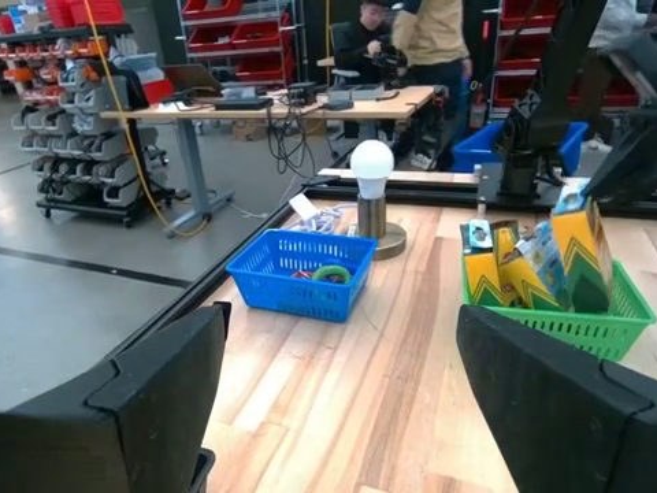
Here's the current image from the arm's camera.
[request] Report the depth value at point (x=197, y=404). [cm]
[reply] 8.7 centimeters
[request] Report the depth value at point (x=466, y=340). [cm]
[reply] 10.5 centimeters
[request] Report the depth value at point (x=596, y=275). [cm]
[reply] 38.9 centimeters
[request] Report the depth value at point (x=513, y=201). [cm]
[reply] 72.0 centimeters
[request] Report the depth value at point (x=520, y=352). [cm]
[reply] 8.3 centimeters
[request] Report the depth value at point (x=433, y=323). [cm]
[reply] 48.0 centimeters
